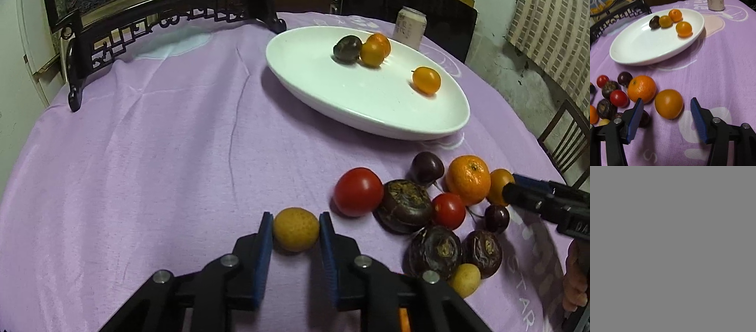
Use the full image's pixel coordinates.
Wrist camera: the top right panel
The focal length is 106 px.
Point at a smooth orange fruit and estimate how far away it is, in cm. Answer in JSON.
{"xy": [668, 103], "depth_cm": 11.8}
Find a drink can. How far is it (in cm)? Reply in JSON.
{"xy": [715, 1], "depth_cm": 27.6}
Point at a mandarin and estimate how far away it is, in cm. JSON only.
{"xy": [641, 89], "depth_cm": 14.1}
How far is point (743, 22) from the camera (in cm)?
21.3
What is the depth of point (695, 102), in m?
0.108
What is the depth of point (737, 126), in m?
0.067
